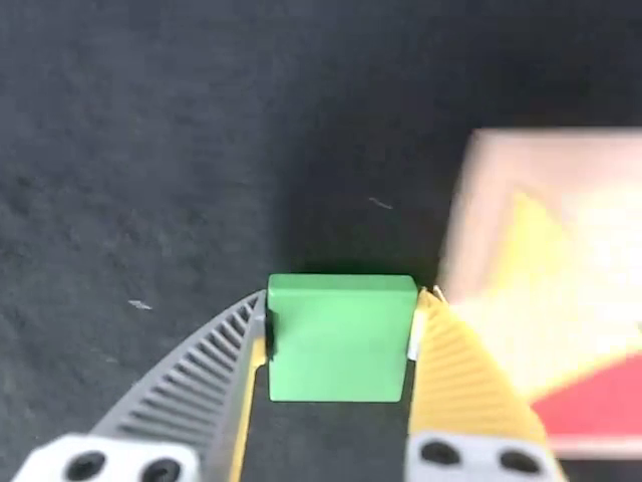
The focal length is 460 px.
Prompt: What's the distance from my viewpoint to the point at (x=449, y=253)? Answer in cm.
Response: Approximately 12.0 cm

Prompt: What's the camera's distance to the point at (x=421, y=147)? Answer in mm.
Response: Approximately 104 mm

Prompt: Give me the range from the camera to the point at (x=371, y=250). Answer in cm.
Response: Approximately 12.1 cm

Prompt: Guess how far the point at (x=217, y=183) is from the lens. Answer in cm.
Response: Approximately 11.0 cm

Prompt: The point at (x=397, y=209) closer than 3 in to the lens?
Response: No

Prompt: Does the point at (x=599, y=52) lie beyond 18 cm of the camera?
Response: No

